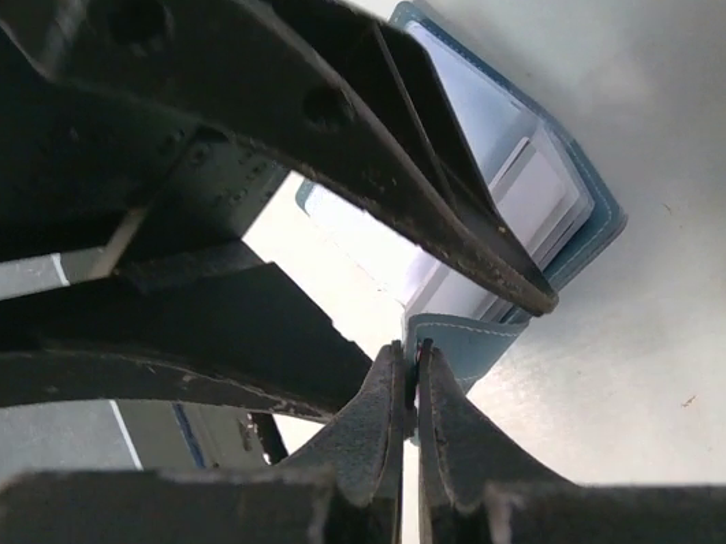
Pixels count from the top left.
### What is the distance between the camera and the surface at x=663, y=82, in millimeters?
191 mm

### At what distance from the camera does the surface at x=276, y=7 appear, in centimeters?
11.2 cm

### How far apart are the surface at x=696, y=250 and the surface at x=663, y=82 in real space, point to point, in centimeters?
5.8 cm

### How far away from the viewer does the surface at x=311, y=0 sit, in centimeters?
11.7 cm

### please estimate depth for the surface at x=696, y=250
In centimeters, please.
19.2 cm

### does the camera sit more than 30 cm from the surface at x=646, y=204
No

